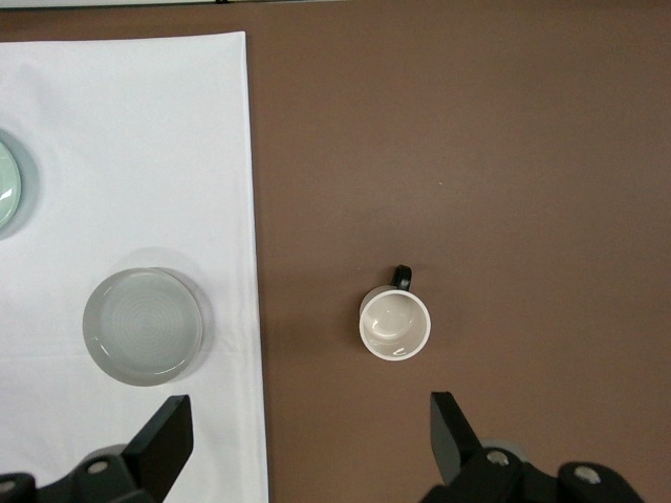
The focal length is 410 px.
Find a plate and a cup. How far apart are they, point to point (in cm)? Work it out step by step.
Plate: at (141, 324), depth ≈ 62.7 cm
Cup: at (394, 320), depth ≈ 61.8 cm
Offset across the image ≈ 39.3 cm
Depth offset = 62.7 − 61.8 = 0.9 cm
Straight-line distance = √(offset across the image² + depth offset²) = √(39.3² + 0.9²) = 39.3 cm
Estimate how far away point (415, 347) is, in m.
0.559
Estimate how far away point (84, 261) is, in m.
0.630
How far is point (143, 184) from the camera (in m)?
0.620
